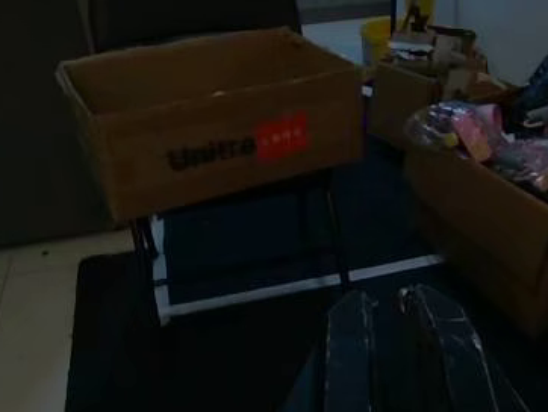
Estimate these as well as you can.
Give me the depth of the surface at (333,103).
Somewhere near 99.1 centimetres.
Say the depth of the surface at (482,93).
Roughly 156.7 centimetres.
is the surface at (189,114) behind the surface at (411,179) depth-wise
no
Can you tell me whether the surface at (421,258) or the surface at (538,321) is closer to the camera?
The surface at (538,321), I think.
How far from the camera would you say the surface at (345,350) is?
Somewhere near 8.0 centimetres.
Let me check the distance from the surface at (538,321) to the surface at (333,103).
Best guess: 56.3 centimetres.
